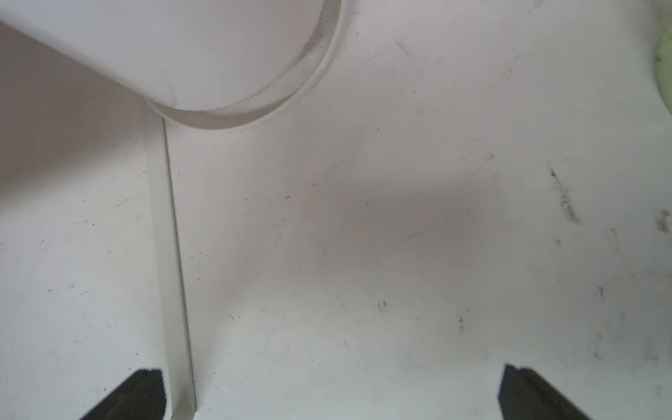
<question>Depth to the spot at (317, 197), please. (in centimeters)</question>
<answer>17.1 cm.</answer>
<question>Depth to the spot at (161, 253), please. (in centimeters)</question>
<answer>18.7 cm.</answer>
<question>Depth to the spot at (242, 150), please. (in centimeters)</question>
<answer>18.3 cm.</answer>
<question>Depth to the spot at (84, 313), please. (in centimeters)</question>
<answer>19.4 cm.</answer>
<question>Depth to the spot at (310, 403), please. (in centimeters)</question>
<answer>16.1 cm.</answer>
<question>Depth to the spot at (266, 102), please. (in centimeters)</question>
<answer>16.8 cm.</answer>
